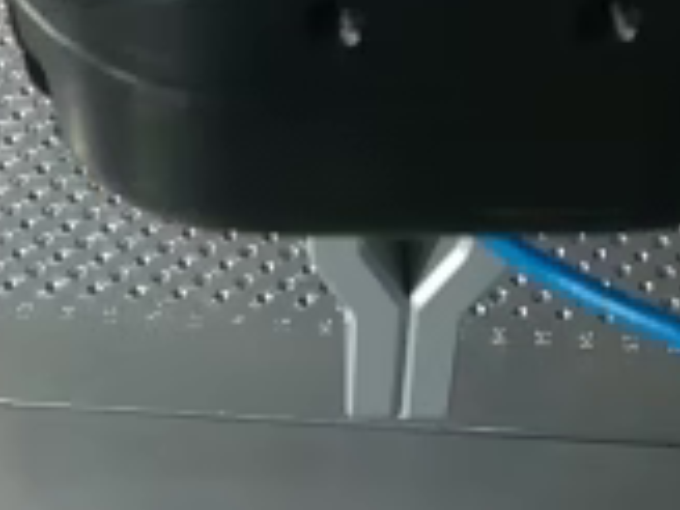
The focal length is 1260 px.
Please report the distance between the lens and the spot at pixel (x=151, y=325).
Approximately 57.4 cm
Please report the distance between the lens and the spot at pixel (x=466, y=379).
Approximately 56.0 cm
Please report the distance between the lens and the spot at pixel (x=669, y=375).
Approximately 56.5 cm
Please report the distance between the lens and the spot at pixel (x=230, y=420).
Approximately 53.9 cm
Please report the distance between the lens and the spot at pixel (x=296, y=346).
Approximately 56.9 cm
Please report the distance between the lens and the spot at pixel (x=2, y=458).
Approximately 52.1 cm
